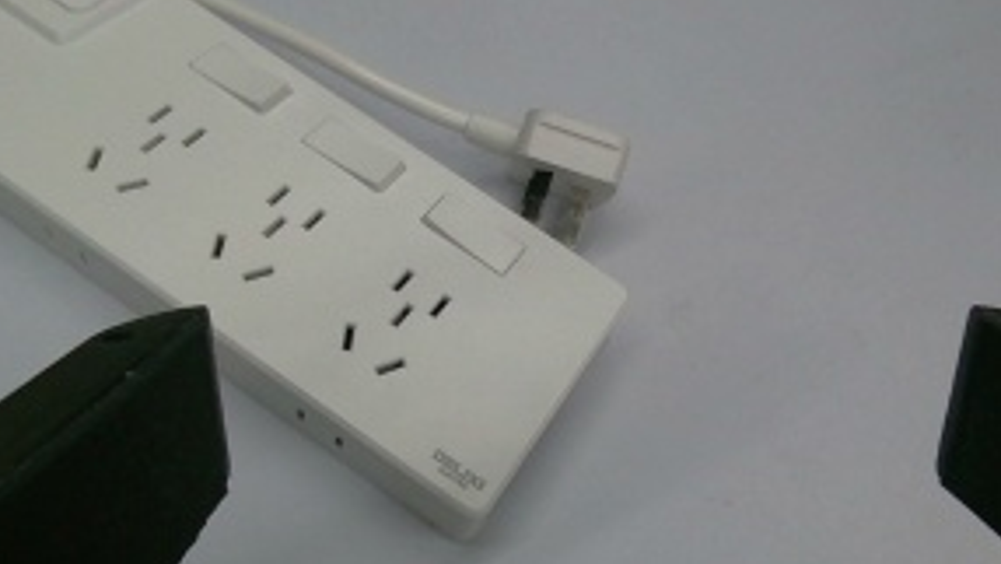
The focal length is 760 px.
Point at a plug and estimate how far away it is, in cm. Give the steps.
Pixel: (572, 152)
Endpoints: (519, 160), (607, 195)
Size in pixels = sqrt((607 - 519)**2 + (195 - 160)**2) = 95 px
Actual size ~ 3.2 cm
Distance = focal length * actual size / size in pixels = 760 * 3.2 / 95 = 25.6 cm
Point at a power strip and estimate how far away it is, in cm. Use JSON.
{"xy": [169, 155], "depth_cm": 21.7}
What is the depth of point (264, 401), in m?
0.208
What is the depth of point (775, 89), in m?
0.327
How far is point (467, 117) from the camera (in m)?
0.254
